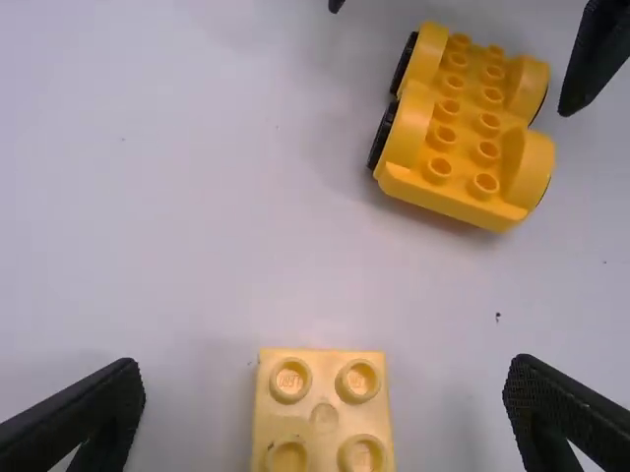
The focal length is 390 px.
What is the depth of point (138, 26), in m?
0.171
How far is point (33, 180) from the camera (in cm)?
12.6
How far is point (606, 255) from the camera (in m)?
0.154
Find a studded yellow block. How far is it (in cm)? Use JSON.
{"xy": [322, 400], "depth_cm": 9.0}
